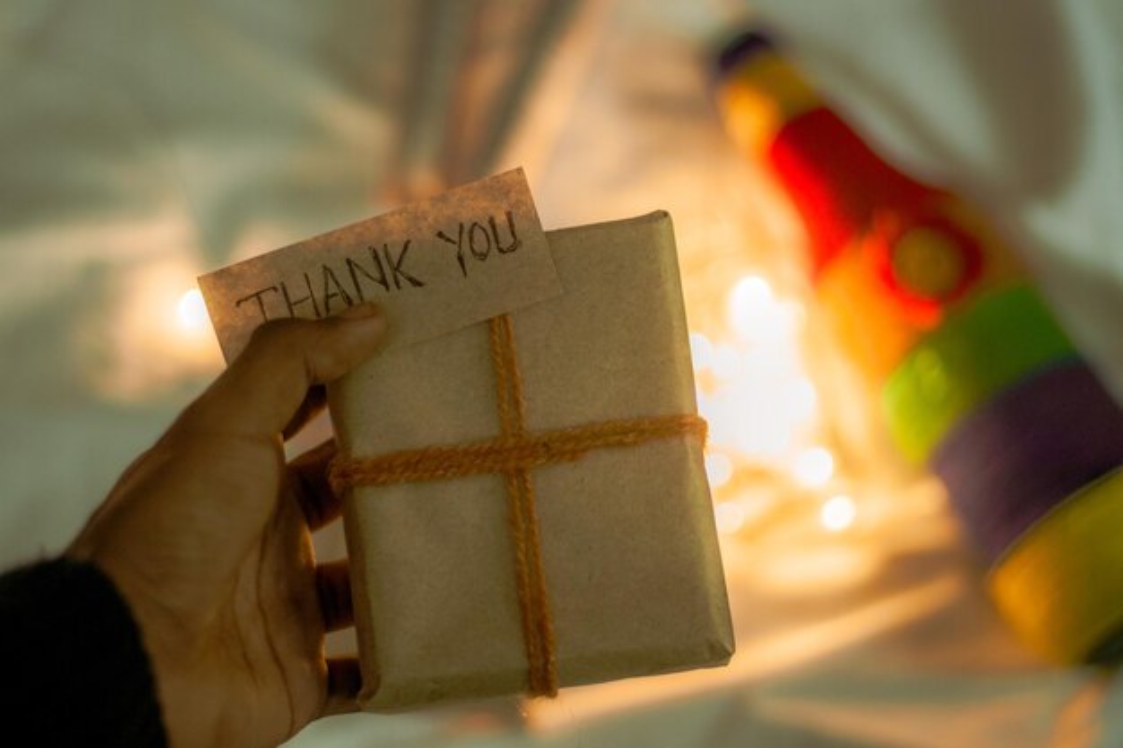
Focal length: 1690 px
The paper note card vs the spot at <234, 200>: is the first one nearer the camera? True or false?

true

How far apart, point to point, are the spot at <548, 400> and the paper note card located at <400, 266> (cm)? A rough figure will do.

roughly 6 cm

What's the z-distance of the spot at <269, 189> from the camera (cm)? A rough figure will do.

roughly 58 cm

